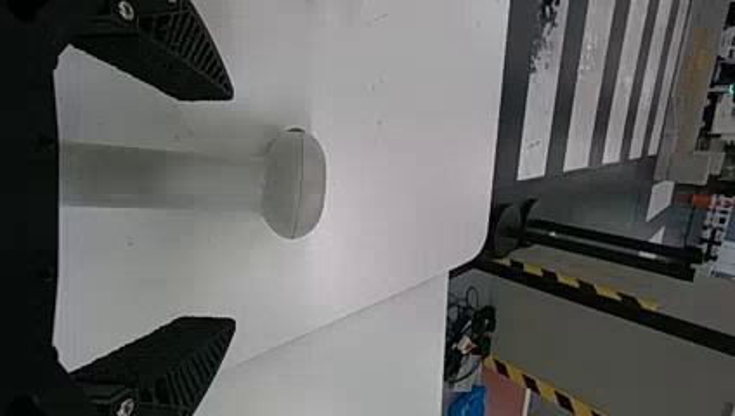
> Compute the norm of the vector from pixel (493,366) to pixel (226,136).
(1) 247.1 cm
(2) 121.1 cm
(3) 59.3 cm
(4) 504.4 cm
1
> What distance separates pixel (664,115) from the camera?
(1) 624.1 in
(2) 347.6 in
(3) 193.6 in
3
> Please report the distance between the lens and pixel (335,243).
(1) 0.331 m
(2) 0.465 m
1
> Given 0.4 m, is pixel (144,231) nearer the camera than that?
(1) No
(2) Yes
2
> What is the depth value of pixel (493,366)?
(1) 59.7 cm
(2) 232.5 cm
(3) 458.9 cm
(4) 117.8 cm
2
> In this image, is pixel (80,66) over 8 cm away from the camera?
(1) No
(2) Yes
2
